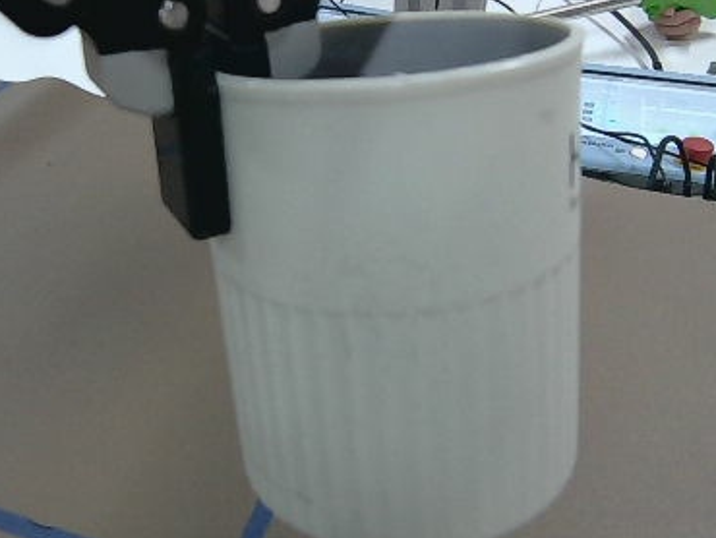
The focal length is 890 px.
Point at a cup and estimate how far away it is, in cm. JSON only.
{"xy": [395, 264], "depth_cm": 16.8}
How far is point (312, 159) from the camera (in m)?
0.163
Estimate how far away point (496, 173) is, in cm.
16.6
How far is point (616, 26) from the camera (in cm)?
119.2
